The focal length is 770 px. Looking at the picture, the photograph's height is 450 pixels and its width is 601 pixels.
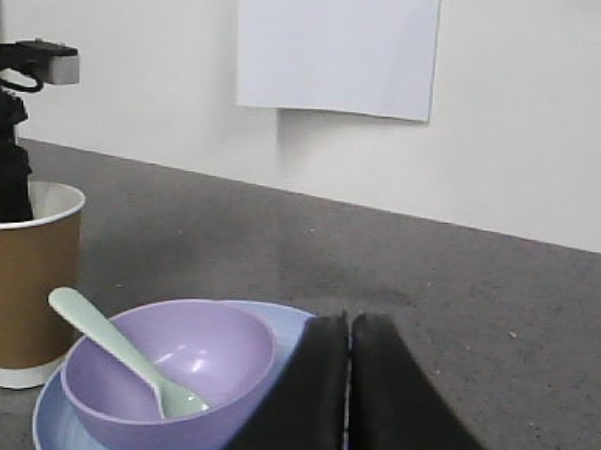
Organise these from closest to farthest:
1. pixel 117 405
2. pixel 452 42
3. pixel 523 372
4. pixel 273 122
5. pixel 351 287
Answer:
pixel 117 405 → pixel 523 372 → pixel 351 287 → pixel 452 42 → pixel 273 122

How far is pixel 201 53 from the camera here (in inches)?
36.10

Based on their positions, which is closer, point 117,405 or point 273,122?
point 117,405

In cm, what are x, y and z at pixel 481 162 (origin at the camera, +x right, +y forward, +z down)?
(19.5, 81.1, -6.7)

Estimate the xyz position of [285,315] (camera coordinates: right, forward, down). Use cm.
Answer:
(-1.0, 61.6, 7.1)

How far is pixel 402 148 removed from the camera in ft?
2.776

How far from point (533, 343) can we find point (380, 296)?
0.141 m

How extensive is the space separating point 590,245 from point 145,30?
0.573 m

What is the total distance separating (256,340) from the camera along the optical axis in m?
0.569

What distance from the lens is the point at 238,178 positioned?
960 millimetres

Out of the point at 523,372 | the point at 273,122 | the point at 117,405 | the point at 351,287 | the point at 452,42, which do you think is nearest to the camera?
the point at 117,405

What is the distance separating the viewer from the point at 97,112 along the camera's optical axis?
3.337ft

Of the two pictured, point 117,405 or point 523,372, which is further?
point 523,372

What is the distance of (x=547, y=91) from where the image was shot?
752 mm

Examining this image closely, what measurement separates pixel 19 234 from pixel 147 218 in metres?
0.324

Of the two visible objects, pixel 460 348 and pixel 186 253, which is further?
pixel 186 253

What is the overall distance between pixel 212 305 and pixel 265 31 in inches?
13.65

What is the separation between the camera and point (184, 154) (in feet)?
3.217

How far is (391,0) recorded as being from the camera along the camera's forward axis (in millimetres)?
777

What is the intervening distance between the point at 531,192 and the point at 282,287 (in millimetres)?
287

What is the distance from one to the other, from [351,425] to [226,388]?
0.474 meters

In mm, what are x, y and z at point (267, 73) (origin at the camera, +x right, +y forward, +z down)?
(-35, 830, -164)

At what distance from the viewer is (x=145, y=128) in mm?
992
